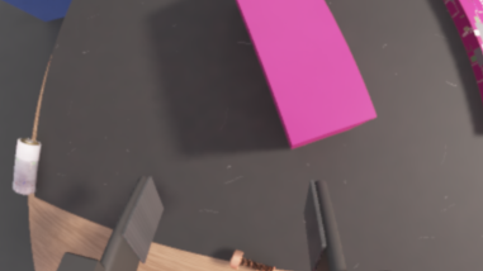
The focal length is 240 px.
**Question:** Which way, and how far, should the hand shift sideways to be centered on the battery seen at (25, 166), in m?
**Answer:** 0.266 m left, approximately.

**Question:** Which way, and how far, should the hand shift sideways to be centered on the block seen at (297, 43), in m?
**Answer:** 0.032 m right, approximately.

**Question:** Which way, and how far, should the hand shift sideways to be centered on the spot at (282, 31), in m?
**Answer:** 0.024 m right, approximately.

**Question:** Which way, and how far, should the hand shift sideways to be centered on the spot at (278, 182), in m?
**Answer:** 0.024 m right, approximately.

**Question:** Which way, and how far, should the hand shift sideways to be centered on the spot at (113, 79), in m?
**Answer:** 0.134 m left, approximately.

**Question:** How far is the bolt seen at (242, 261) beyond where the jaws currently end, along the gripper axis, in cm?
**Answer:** Roughly 2.0 cm ahead of the tips.

